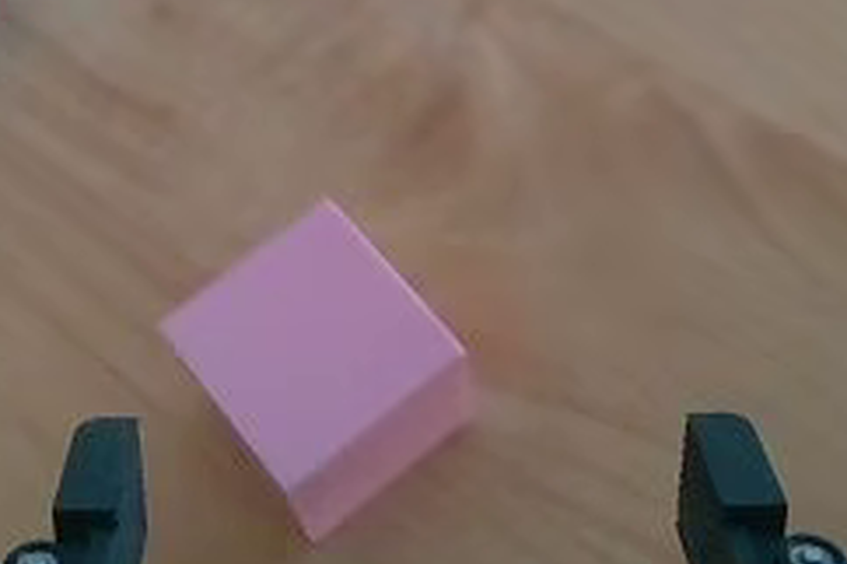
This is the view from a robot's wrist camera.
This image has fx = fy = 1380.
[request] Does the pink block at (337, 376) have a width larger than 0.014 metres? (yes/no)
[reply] Yes.
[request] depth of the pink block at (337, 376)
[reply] 18.3 centimetres.
